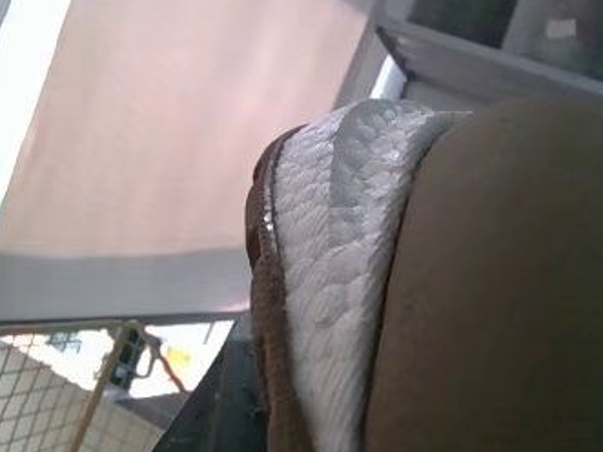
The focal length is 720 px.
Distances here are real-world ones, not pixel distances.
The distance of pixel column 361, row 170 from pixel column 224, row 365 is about 0.03 m.
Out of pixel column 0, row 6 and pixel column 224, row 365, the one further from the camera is pixel column 0, row 6.
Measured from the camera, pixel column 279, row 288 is 0.07 m away.
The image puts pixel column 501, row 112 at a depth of 0.08 m.
